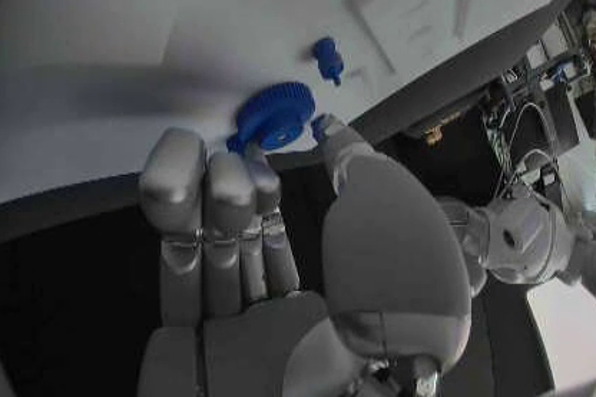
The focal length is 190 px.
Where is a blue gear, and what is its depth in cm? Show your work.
Position in the image: (277, 115)
Endpoints: (256, 94), (282, 146)
Apparent size = √((282 − 256)² + (146 − 94)²) = 58 px
Actual size ≈ 4.2 cm
Distance = focal length × actual size ÷ apparent size = 190 × 4.2 ÷ 58 = 13.8 cm
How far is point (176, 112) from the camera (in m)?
0.10
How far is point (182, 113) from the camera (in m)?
0.10
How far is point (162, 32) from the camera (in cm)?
5.0
